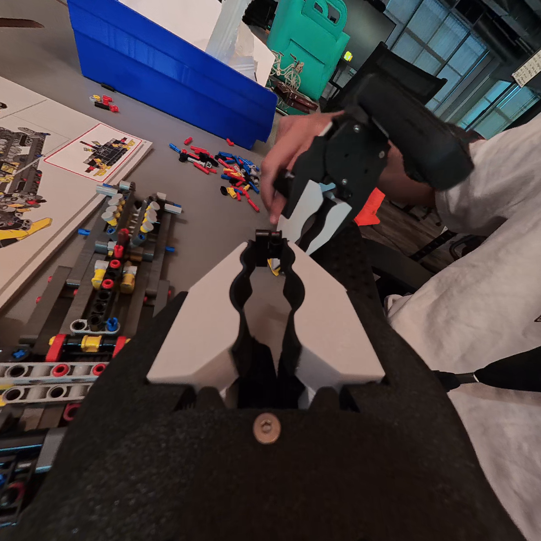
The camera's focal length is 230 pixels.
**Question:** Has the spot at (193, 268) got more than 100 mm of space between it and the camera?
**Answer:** Yes.

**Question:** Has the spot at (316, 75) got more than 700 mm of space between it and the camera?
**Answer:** Yes.

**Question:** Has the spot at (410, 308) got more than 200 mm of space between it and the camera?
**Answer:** Yes.

